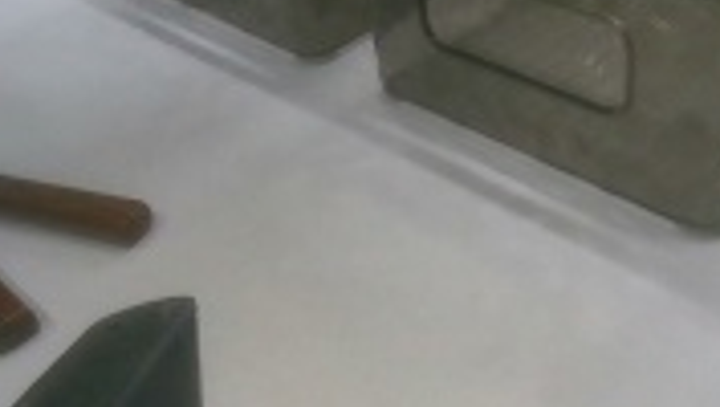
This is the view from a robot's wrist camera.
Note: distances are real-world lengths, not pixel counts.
Straight-line distance, pixel (103, 10) to pixel (600, 91): 0.27 m.
Taking depth into account, pixel (311, 197) and pixel (237, 2) are 0.13 m apart.
The depth of pixel (600, 91) is 0.27 m.
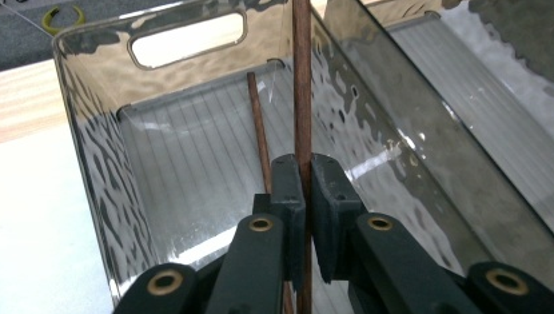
Straight-line distance, the dark brown chopstick at (302, 78) to pixel (466, 75): 0.26 m.
Taking depth into account, pixel (511, 51) and pixel (222, 27) are 0.25 m apart.
The depth of the dark brown chopstick at (302, 78) is 0.09 m.
